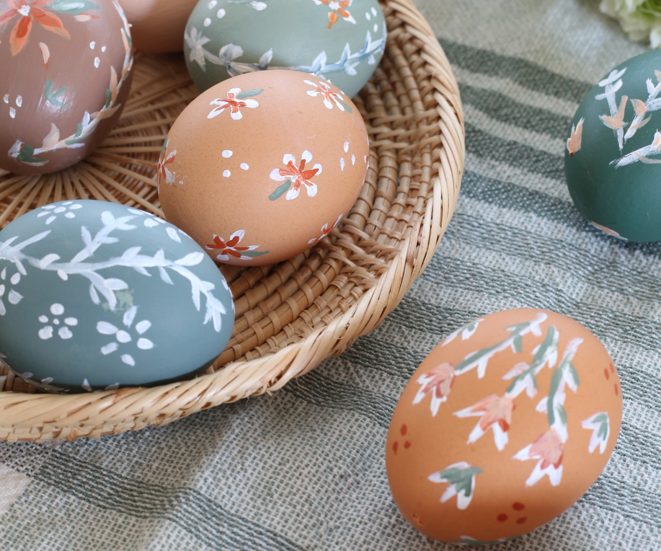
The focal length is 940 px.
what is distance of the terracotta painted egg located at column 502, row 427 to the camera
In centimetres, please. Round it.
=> 19 cm
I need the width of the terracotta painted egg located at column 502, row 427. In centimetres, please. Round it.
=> 4 cm
